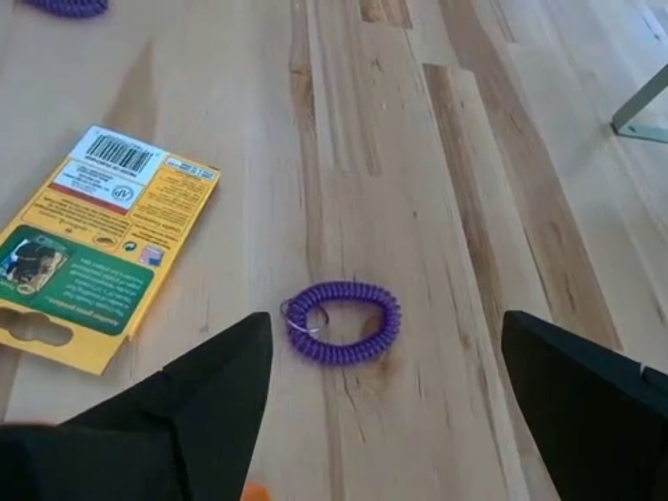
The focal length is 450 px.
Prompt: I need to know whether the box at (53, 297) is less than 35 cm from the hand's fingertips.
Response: yes

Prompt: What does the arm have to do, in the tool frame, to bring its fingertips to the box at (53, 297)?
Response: 13.7 cm to the left / 2.9 cm down / 7.1 cm forward

